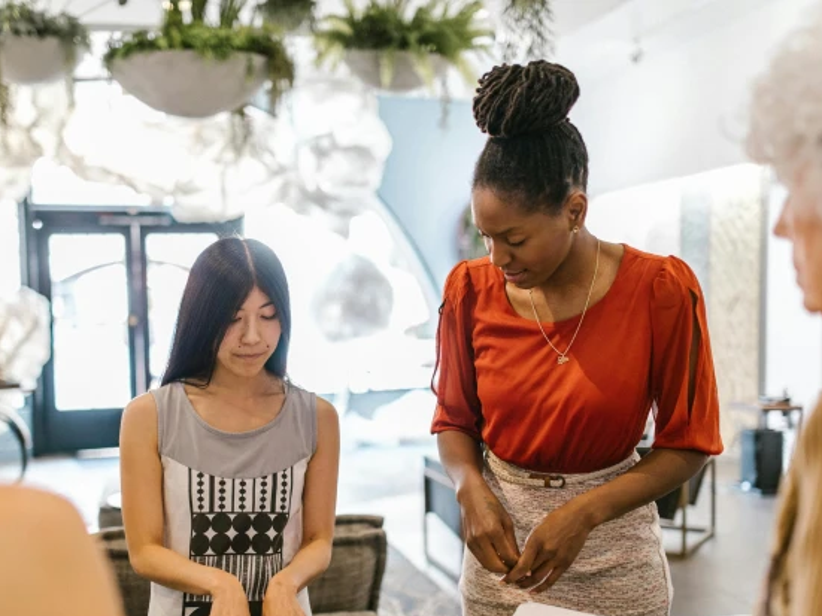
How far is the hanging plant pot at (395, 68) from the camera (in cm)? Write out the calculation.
Edges: (344, 62), (448, 65)
Physical span ≈ 33.2 cm
Span in pixels = √((448 - 344)² + (65 - 62)²) = 104 px
Focal length ≈ 960 px
Depth = focal length · physical span / span in pixels = 960 · 33.2 / 104 = 306.5 cm
